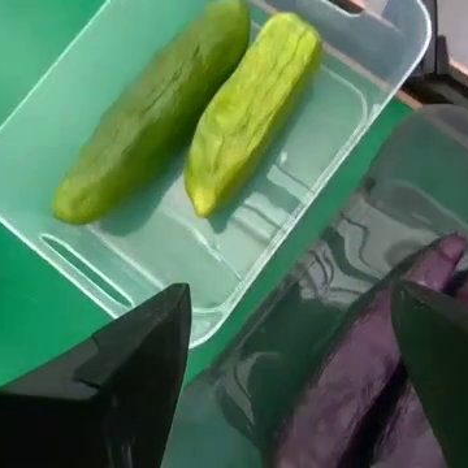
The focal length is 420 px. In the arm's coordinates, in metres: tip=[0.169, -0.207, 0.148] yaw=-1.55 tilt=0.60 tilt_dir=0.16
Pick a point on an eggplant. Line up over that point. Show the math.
Eggplant: pixel (359, 365)
Going straight down, the gripper lands at: (285, 320)
Error right in the image ≈ 0.035 m
Error up in the image ≈ -0.023 m
Image right, in the arm's axes = (cos(yaw), sin(yaw)) = (cos(-1.55), sin(-1.55)) = (0.021, -1.000)
Image up, in the arm's axes = (-sin(yaw), cos(yaw)) = (1.000, 0.021)
Move = error right × image right + error up × image up = 0.035 × (0.021, -1.000) + (-0.023) × (1.000, 0.021) = (-0.022, -0.035) m
New position = tip + move = (0.169, -0.207) + (-0.022, -0.035) = (0.147, -0.242) m
Length of the move = √((-0.022)² + (-0.035)²) = 0.041 m
Already lined up (within 0.02 m)? 0.041 ≥ 0.02, so no
